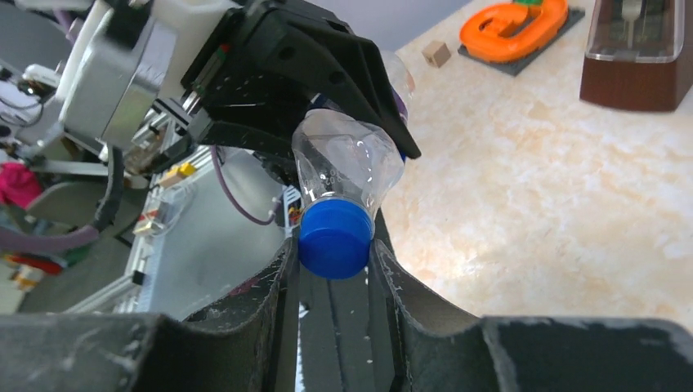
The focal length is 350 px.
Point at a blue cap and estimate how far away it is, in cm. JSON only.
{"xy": [335, 236], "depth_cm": 13.4}
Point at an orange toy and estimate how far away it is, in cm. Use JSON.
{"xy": [513, 28], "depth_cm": 52.4}
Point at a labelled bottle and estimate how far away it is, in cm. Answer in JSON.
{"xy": [350, 163], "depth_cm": 16.9}
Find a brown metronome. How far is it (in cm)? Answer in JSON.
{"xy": [638, 55], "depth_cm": 34.3}
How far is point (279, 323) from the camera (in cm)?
7.3
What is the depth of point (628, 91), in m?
0.37
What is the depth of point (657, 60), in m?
0.33
